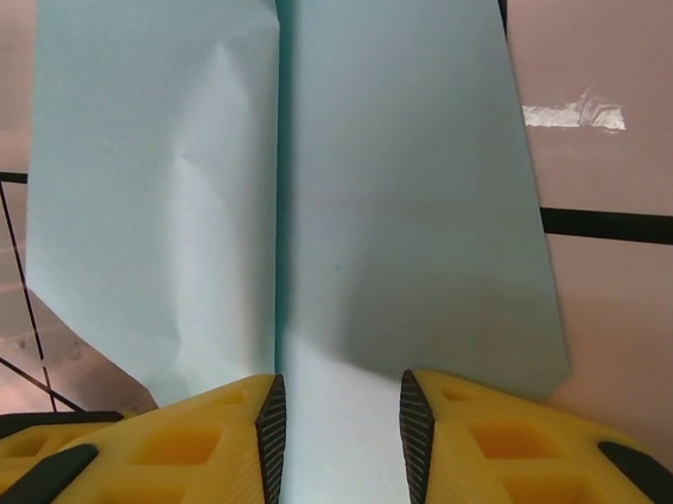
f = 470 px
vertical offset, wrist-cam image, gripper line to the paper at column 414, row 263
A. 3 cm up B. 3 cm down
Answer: A
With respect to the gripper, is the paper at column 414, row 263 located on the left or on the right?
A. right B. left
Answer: A
